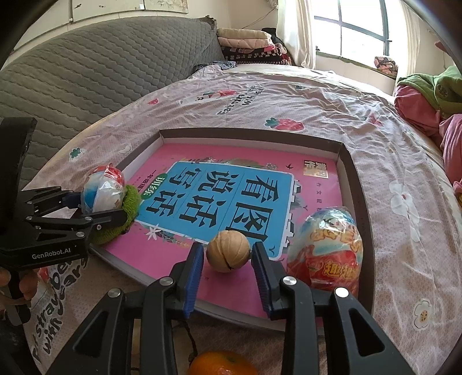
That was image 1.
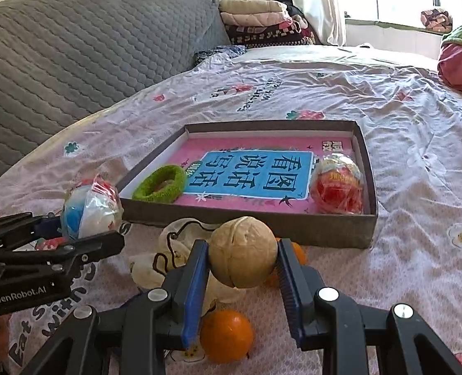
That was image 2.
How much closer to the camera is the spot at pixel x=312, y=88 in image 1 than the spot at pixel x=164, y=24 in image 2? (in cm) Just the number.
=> 67.0
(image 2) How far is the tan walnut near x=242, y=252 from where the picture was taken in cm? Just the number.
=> 10.2
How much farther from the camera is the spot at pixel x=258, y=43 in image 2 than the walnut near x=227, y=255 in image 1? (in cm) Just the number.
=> 163.7
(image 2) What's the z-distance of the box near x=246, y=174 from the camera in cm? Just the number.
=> 32.7
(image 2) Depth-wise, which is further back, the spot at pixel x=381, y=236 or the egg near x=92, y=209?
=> spot at pixel x=381, y=236
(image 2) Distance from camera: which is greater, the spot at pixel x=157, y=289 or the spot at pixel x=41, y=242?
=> spot at pixel x=41, y=242
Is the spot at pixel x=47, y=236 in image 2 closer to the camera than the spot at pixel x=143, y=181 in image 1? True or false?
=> True.
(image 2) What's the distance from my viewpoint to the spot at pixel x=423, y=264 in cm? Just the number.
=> 16.5
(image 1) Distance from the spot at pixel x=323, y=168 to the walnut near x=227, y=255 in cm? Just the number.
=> 17.2
